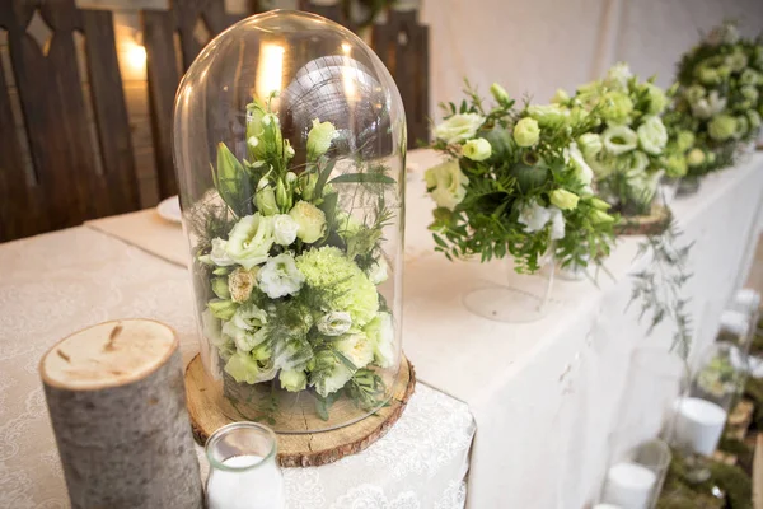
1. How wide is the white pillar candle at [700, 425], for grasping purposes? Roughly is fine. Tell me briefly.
The white pillar candle at [700, 425] measures 0.09 metres across.
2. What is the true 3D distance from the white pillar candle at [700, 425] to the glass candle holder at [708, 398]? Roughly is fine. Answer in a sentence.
The white pillar candle at [700, 425] and the glass candle holder at [708, 398] sit about 0.11 metres from each other.
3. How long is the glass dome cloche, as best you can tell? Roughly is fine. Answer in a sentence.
The maximum extent of the glass dome cloche is roughly 0.40 metres.
